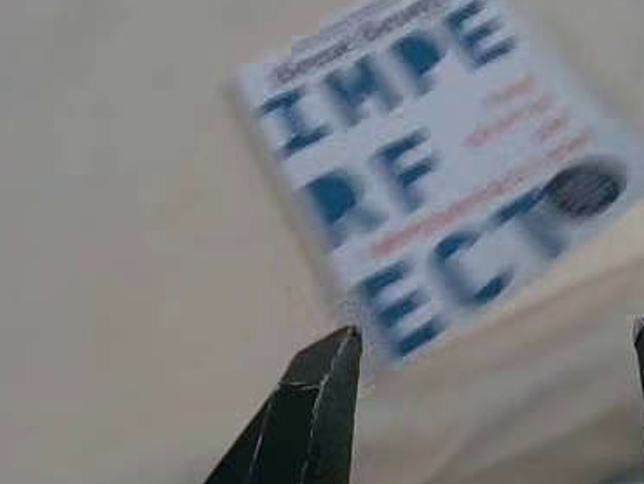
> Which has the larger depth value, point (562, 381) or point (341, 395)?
point (562, 381)
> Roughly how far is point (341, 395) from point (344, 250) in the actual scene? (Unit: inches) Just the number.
8.4
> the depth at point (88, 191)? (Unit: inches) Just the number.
14.4
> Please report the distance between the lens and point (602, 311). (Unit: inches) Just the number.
11.4
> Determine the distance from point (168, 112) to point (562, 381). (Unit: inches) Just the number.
9.5
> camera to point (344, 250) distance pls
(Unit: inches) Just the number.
12.4
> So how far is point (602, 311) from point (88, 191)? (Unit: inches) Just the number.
9.8
